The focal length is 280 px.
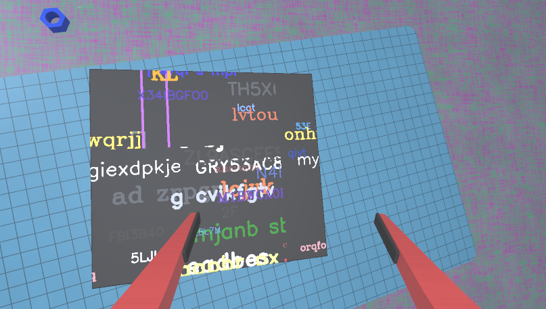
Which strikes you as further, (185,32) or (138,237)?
(185,32)

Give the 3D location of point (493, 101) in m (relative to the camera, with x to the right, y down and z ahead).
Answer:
(0.313, -0.075, 0.402)

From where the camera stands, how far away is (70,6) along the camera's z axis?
284 mm

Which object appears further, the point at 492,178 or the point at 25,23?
the point at 492,178

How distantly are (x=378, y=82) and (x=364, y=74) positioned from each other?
0.84 inches

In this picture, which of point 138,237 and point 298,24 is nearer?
point 138,237

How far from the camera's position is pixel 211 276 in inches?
11.31

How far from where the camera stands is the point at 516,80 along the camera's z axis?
1.367 ft

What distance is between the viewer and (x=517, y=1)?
435 mm

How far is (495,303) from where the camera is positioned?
0.36 metres

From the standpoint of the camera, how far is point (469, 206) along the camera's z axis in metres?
0.37

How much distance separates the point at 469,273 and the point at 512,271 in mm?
70

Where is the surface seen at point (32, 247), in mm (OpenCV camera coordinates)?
(-220, 85, 254)

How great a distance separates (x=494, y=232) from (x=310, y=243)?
31.1 cm

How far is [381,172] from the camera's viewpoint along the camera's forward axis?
1.138 ft

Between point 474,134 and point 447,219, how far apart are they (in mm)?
125

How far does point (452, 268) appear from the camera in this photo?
1.167 feet
